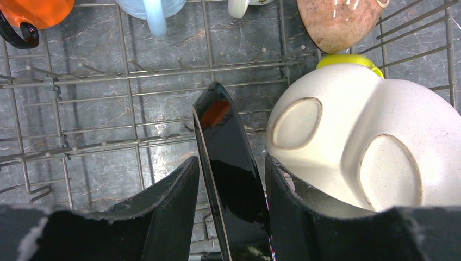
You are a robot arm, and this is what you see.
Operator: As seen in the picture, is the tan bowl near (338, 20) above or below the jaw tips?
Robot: Above.
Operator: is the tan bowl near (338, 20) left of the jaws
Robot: No.
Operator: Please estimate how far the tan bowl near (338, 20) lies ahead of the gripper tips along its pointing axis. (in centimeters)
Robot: Approx. 16.9 centimeters.
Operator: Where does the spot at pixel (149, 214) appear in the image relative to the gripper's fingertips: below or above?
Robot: Below.
